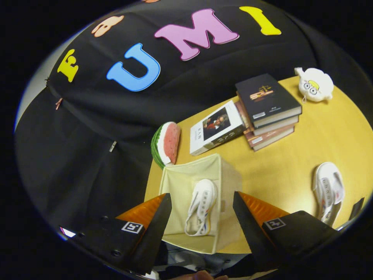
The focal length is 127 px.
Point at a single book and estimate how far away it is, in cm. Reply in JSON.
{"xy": [215, 128], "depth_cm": 48.8}
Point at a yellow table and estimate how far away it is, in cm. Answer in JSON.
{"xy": [299, 155], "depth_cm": 30.6}
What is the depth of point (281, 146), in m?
0.360
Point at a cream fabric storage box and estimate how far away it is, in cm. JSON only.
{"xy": [182, 180], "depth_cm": 39.7}
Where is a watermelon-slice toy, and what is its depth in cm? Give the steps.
Pixel: (167, 144)
Opposite edges: (151, 142), (178, 147)
Size in pixels = sqrt((178 - 151)^2 + (147 - 142)^2) = 27 px
Real size ≈ 13.1 cm
Depth = focal length * real size / size in pixels = 127 * 13.1 / 27 = 61.6 cm
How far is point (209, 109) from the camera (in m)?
0.689
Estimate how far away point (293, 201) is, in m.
0.248
